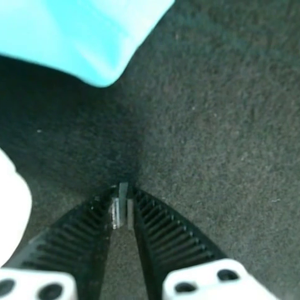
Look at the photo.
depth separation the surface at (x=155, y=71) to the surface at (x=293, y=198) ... 0.023 metres
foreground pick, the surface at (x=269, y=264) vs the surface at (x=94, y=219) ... the surface at (x=94, y=219)
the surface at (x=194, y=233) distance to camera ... 0.095 metres
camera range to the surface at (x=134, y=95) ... 0.132 metres
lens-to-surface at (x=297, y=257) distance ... 0.166 metres
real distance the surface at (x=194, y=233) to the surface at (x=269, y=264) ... 0.101 metres
